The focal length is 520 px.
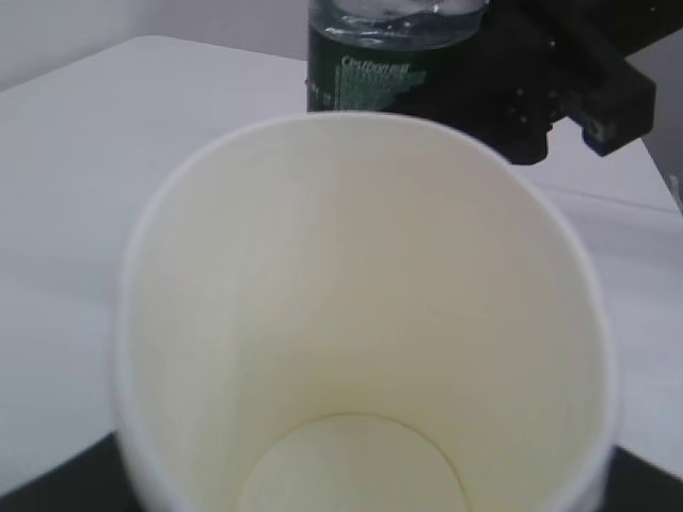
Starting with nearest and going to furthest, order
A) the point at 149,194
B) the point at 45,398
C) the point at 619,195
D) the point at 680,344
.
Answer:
1. the point at 45,398
2. the point at 680,344
3. the point at 149,194
4. the point at 619,195

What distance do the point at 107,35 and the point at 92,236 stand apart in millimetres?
364

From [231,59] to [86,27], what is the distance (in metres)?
0.15

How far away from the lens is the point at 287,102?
503 millimetres

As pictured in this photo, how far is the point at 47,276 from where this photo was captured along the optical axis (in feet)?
0.89

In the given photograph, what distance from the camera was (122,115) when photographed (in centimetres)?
43.9

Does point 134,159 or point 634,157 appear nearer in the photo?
point 134,159

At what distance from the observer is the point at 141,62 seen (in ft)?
1.78

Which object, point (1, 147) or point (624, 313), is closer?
point (624, 313)

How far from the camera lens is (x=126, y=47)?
582 mm

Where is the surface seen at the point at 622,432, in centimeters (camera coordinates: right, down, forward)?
(12.3, 8.5, 23.2)

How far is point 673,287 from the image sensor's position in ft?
1.07

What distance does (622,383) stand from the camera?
25.6 centimetres

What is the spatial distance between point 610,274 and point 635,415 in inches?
4.39

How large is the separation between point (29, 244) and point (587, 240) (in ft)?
1.13

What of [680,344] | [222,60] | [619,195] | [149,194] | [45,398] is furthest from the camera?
[222,60]

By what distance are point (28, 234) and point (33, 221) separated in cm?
1.3

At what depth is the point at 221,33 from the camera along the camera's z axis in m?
0.69

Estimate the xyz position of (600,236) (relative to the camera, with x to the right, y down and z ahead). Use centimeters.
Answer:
(17.8, -0.2, 36.5)

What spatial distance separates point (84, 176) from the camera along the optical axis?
1.169ft

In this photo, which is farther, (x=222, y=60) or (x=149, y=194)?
(x=222, y=60)

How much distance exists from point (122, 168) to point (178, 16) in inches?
14.98

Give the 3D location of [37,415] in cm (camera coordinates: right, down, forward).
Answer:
(-11.9, 7.0, 20.8)
